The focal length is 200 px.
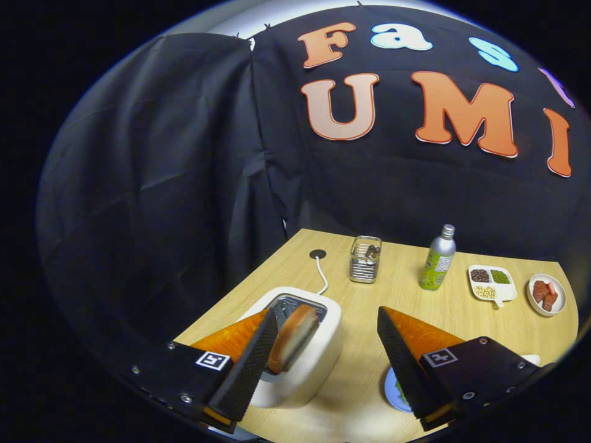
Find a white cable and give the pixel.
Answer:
(322,276)

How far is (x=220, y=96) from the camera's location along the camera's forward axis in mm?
638

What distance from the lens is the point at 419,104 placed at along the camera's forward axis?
17.70 inches

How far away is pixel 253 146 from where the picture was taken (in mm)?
845

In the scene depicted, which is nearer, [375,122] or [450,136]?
[450,136]

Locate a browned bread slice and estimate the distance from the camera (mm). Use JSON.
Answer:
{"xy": [296, 336], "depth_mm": 159}

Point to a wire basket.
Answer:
(365,259)

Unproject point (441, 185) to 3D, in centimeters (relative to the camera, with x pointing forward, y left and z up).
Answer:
(53.3, -47.4, 14.6)

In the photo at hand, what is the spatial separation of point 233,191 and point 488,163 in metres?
0.975

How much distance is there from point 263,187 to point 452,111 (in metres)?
0.853

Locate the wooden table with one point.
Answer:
(359, 400)

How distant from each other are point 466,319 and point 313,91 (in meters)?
0.993

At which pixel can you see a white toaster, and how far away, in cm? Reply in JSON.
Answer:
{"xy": [313, 363], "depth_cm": 15.5}

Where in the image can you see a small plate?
[391, 384]

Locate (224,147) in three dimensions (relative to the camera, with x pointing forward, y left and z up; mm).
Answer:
(752, 304, 350)

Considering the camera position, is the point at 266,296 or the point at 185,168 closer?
the point at 266,296

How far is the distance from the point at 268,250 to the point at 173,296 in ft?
1.849

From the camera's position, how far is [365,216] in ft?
2.579

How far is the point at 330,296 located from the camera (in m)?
0.435

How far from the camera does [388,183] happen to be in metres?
0.661

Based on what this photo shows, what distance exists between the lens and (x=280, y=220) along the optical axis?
1058mm

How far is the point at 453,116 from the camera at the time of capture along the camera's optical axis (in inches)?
15.50

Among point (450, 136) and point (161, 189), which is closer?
point (450, 136)
